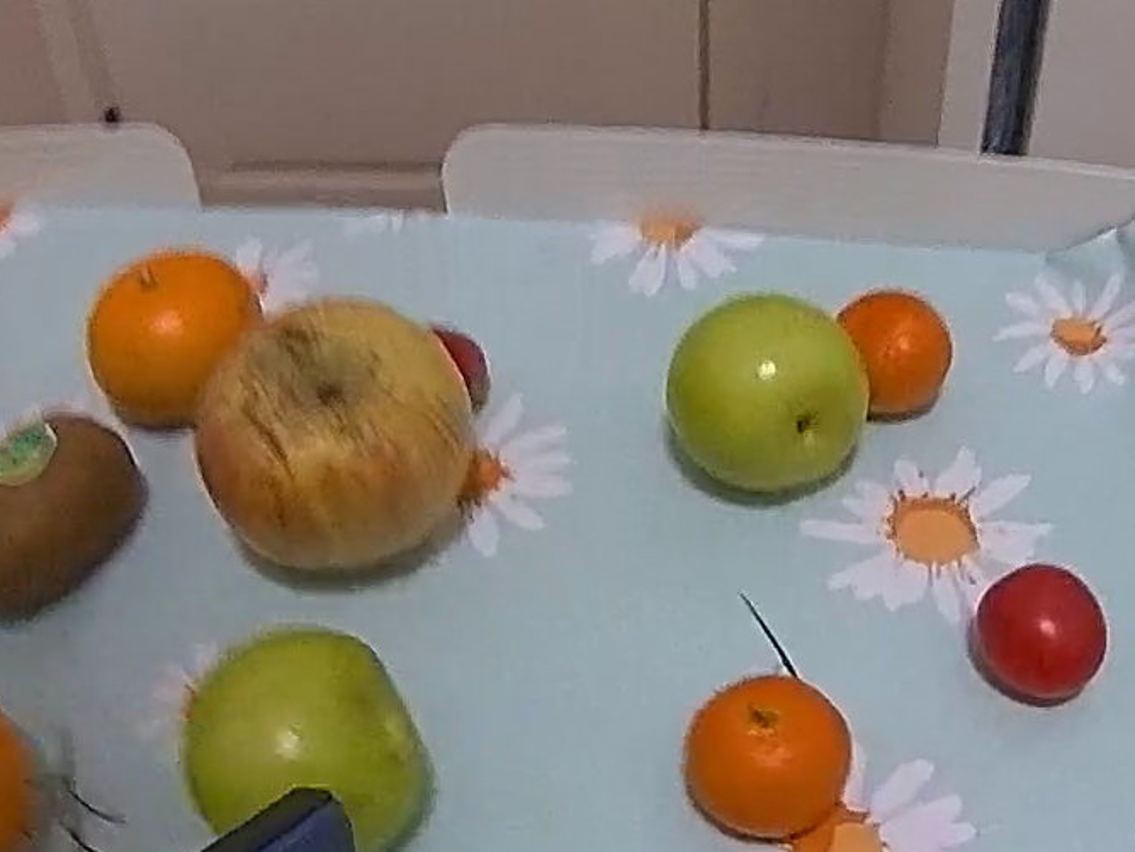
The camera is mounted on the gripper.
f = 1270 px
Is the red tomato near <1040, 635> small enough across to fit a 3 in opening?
Yes

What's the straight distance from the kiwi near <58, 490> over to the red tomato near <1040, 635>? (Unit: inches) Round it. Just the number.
10

